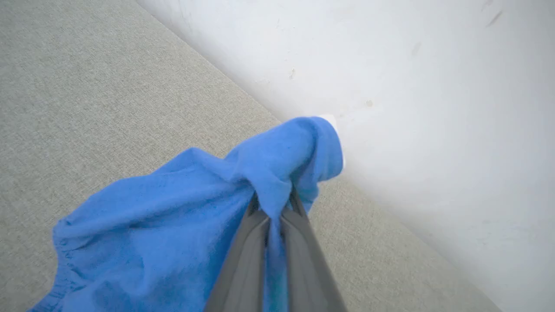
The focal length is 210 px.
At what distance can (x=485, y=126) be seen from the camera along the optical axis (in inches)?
9.48

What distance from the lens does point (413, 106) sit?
0.275 meters

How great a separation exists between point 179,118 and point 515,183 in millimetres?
418

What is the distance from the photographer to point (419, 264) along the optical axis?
265mm

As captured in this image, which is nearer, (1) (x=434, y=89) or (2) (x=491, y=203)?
(1) (x=434, y=89)

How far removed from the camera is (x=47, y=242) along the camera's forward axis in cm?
14.0

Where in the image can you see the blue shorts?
(164, 212)

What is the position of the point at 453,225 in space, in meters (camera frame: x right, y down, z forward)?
(0.304, 0.120, 0.356)

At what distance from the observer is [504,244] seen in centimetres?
31.7

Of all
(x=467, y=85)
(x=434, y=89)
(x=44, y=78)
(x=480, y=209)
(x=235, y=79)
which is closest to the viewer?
(x=44, y=78)

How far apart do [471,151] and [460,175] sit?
1.77 inches

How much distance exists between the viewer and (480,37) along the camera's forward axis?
19.7 cm

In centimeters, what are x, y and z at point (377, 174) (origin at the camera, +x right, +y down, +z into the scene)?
(18.2, 3.4, 38.3)

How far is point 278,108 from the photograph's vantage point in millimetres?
420

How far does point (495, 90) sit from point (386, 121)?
0.394 ft

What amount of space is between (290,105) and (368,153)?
0.534 ft

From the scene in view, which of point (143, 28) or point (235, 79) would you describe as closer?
point (143, 28)

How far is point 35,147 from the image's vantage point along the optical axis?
0.535ft
